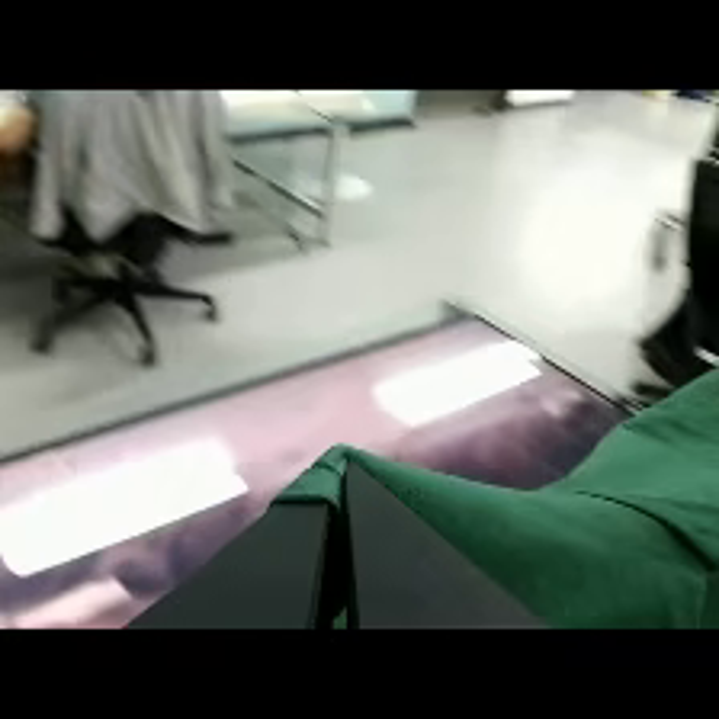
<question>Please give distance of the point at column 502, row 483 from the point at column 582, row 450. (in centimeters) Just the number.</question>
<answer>17</answer>
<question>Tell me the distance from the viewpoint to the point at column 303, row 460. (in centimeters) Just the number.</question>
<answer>114</answer>
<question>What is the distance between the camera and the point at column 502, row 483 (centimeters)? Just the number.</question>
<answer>115</answer>
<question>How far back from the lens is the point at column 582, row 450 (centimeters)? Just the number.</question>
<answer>122</answer>
